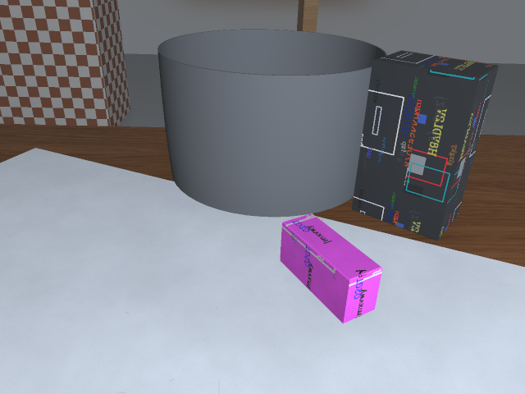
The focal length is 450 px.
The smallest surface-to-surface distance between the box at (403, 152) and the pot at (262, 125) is 6mm.
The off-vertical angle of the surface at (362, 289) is 0 degrees.
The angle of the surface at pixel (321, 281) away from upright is 0 degrees.
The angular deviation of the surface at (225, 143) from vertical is 2 degrees.
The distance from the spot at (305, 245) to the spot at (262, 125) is 100mm.
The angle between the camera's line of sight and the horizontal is 29 degrees.
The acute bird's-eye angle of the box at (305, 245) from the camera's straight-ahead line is 31 degrees.
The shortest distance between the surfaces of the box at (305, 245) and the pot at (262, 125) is 49mm.
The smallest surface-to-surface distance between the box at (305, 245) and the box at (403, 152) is 77mm.
